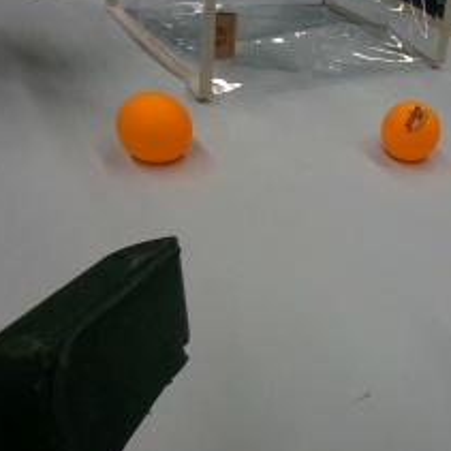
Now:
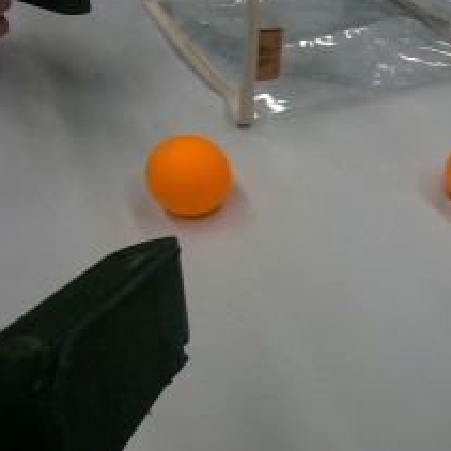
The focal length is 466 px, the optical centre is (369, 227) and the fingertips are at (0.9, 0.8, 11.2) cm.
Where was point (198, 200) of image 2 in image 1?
[164, 147]
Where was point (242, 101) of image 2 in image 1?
[201, 78]
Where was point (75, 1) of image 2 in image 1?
out of view
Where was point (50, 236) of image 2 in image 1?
[26, 177]
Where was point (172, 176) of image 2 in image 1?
[139, 124]
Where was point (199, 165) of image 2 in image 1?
[165, 116]
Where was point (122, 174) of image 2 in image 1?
[92, 131]
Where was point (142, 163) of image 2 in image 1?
[112, 116]
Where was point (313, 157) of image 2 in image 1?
[265, 123]
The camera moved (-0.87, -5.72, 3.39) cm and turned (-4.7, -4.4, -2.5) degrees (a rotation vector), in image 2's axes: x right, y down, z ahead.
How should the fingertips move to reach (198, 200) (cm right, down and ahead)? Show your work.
In image 1: (164, 147)
Lens distortion: small
Corrected for the turn = (164, 147) rotated by (4.7, 4.4, 2.5) degrees = (207, 102)
Shift in y = 102 - 200 = -98 px
Pixels from centre = 102 - 227 = -125 px
Depth = (focal length · move down - pixels from centre · move ahead) / shift = (466 · (-5.72) - (-125) · 3.39) / (-98) = (-2665.52 - (-423.75)) / (-98) = -2241.77 / (-98) = 22.9 cm
Right of the camera = (x - centre x) · depth / focal length = (198 - 369) · 22.9 / 466 = -8.4 cm
Down from the camera = (y - centre y) · depth / focal length = (200 - 227) · 22.9 / 466 = -1.3 cm
Offset = (right, down, depth) - fingertips = (-8.4, -1.3, 22.9) - (0.9, 0.8, 11.2) = (-9.3, -2.1, 11.7) cm
Would the fingertips close on that exact spot? no
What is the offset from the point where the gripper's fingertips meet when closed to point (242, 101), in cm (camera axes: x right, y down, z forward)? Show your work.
In image 1: (201, 78)
Lens distortion: small
Corrected for the turn = (201, 78) rotated by (4.7, 4.4, 2.5) degrees = (243, 32)
Shift in y = 32 - 101 = -69 px
Pixels from centre = 32 - 227 = -195 px
Depth = (focal length · move down - pixels from centre · move ahead) / shift = (466 · (-5.72) - (-195) · 3.39) / (-69) = (-2665.52 - (-661.05)) / (-69) = -2004.47 / (-69) = 29.1 cm
Right of the camera = (x - centre x) · depth / focal length = (242 - 369) · 29.1 / 466 = -7.9 cm
Down from the camera = (y - centre y) · depth / focal length = (101 - 227) · 29.1 / 466 = -7.9 cm
Offset = (right, down, depth) - fingertips = (-7.9, -7.9, 29.1) - (0.9, 0.8, 11.2) = (-8.8, -8.7, 17.9) cm
Would the fingertips close on that exact spot? no
